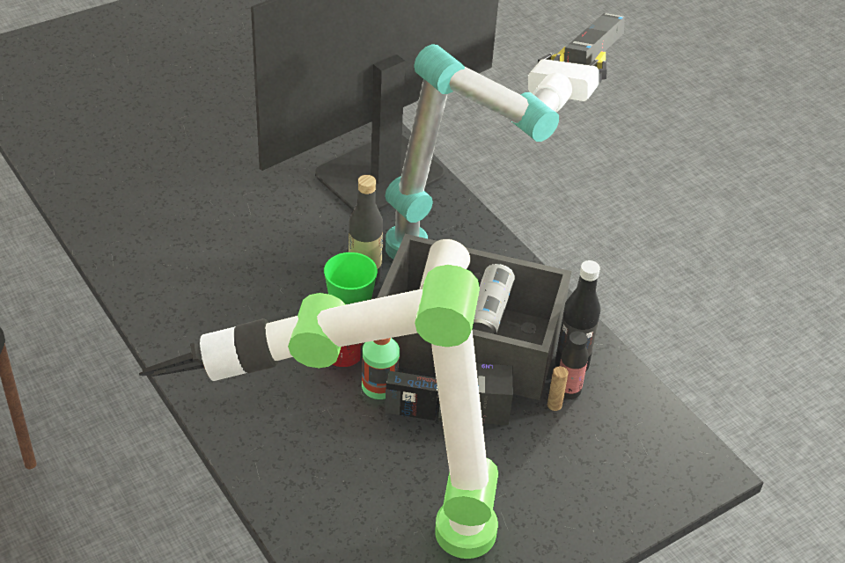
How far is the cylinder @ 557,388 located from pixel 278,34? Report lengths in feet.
About 2.5 feet
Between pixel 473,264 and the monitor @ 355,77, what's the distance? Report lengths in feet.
About 1.4 feet
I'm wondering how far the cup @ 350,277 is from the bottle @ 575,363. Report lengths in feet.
About 1.4 feet
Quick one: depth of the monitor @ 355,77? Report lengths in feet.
About 7.8 feet
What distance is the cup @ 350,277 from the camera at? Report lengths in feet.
About 7.5 feet
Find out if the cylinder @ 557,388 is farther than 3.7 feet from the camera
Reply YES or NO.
YES
